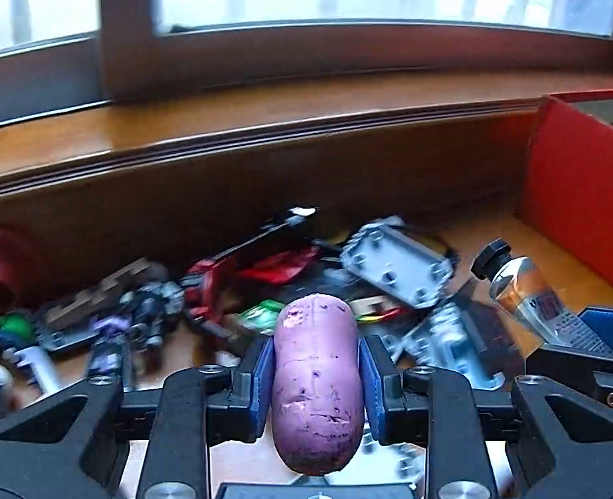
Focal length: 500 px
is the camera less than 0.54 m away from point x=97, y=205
Yes
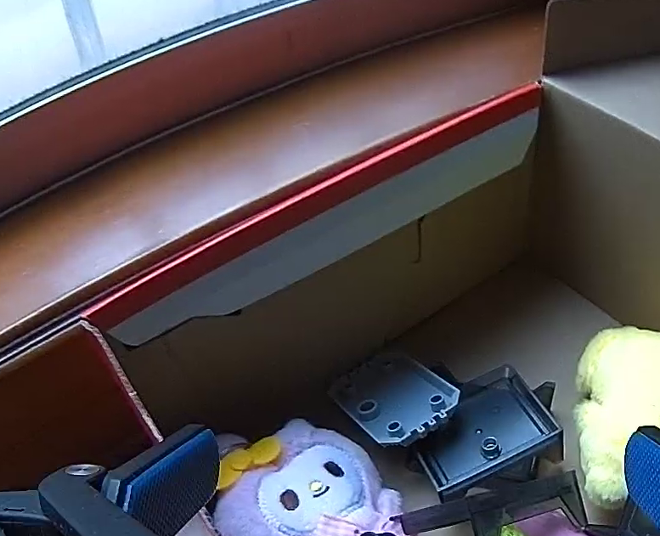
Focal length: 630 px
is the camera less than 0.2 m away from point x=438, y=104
No
